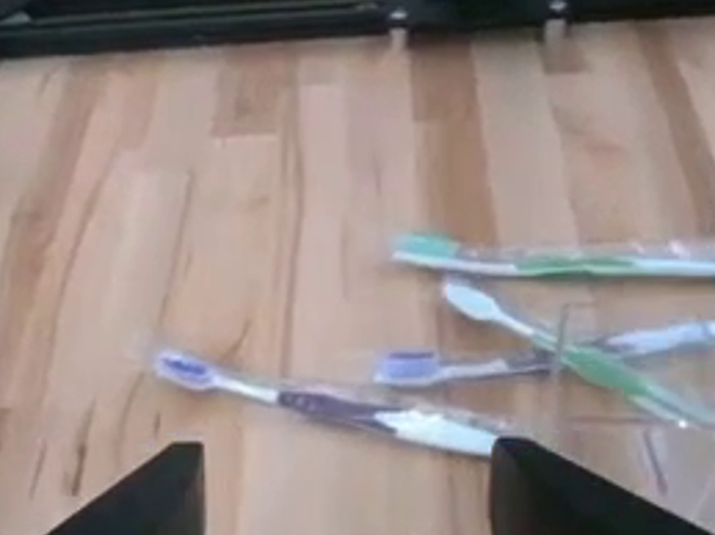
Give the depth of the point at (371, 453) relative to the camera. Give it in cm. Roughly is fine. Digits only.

42

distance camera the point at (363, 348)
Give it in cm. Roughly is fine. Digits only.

46

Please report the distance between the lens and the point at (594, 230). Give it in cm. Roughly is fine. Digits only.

51

